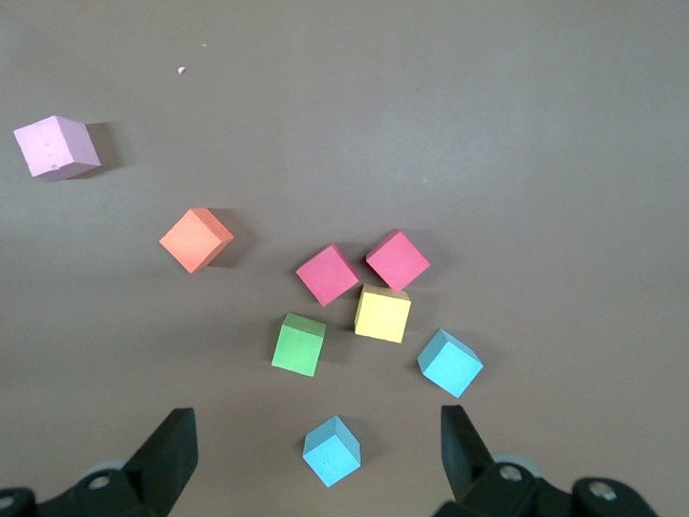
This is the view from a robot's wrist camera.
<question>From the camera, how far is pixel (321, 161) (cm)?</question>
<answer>Approximately 58.3 cm.</answer>
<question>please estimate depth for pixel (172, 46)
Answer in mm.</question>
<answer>Pixel (172, 46) sits about 563 mm away.</answer>
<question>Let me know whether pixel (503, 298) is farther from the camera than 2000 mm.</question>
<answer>No.</answer>
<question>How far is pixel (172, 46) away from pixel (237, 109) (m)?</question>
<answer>Around 0.120 m, point to point.</answer>
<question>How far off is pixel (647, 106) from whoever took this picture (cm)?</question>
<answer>Looks like 56.2 cm.</answer>
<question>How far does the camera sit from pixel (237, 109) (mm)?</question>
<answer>It's 574 mm away.</answer>
